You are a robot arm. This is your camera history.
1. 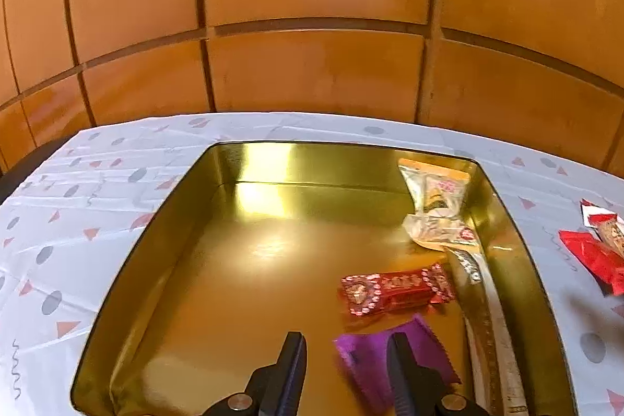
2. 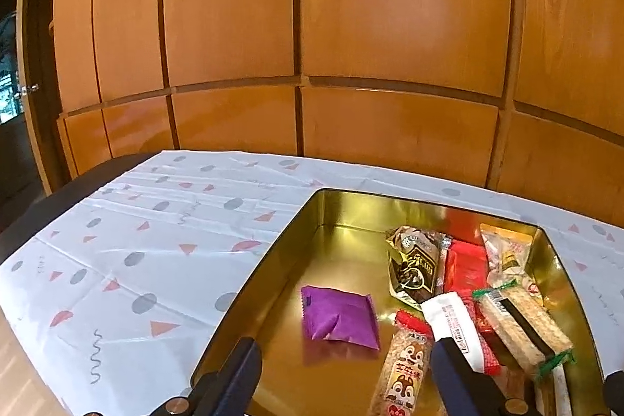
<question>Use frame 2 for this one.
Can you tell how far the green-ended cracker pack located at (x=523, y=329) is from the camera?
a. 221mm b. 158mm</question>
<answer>a</answer>
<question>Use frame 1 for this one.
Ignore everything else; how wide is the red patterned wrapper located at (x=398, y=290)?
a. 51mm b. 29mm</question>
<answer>b</answer>
